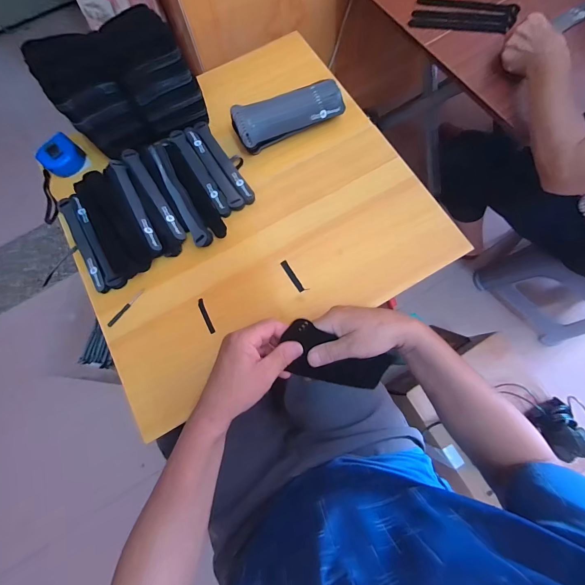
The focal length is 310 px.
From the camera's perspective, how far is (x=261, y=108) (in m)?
0.527

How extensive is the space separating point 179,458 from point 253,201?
398 mm

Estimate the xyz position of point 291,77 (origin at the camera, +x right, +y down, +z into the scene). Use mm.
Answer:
(-3, -438, 606)

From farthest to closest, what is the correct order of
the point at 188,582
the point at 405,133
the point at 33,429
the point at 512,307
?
1. the point at 33,429
2. the point at 405,133
3. the point at 512,307
4. the point at 188,582

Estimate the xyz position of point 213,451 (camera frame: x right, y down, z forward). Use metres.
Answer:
(-0.083, 0.164, 0.332)

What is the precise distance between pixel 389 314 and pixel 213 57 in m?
0.701

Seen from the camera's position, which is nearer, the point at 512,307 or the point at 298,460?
the point at 298,460

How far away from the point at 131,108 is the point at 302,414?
60.4cm

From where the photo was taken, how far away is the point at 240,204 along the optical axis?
53.7 centimetres

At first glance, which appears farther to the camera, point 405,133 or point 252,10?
point 405,133

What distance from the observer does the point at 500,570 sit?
24.2 centimetres

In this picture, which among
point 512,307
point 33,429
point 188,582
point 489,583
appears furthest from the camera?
point 33,429

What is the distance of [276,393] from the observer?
626mm

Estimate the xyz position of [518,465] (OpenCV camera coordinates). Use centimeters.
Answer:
(25.1, 19.2, 35.7)

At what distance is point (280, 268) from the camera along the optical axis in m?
0.522

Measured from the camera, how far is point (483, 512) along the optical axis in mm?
302

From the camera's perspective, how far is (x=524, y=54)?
19.42 inches

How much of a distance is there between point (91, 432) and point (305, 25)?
2.088 metres

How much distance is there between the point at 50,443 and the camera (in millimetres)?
1610

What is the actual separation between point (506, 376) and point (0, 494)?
2.056 meters

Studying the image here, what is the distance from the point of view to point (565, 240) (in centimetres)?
64.3

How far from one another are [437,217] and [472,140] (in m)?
0.358

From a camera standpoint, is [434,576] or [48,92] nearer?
[434,576]
